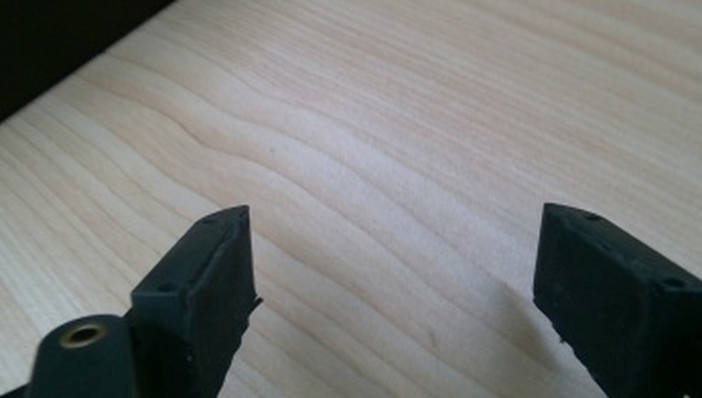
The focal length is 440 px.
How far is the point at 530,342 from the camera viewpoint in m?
0.109

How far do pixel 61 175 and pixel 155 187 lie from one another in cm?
3.5

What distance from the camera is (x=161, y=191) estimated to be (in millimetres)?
141

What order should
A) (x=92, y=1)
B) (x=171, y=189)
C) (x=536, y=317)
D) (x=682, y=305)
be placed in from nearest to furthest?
1. (x=682, y=305)
2. (x=536, y=317)
3. (x=171, y=189)
4. (x=92, y=1)

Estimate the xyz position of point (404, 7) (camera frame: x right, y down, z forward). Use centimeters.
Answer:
(2.1, -7.6, 17.3)

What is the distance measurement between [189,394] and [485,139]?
11.0 centimetres

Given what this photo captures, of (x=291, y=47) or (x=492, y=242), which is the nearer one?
(x=492, y=242)

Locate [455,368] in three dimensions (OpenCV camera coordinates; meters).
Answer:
(0.026, 0.042, 0.107)

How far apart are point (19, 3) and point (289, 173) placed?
10.6cm

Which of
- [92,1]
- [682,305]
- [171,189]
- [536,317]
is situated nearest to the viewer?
[682,305]

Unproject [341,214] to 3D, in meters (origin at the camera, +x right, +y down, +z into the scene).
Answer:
(-0.003, 0.005, 0.131)

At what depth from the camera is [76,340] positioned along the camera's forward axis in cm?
6.2

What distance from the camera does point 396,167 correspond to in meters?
0.137

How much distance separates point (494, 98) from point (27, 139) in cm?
16.4

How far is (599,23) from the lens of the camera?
0.159m

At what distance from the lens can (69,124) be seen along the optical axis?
159 mm

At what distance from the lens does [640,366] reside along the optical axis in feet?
0.214

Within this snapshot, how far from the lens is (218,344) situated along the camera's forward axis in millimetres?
73

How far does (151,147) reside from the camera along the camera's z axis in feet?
0.494

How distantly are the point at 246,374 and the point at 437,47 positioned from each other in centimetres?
12.5

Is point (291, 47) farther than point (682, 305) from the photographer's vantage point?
Yes

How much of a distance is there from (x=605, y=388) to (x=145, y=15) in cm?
19.8
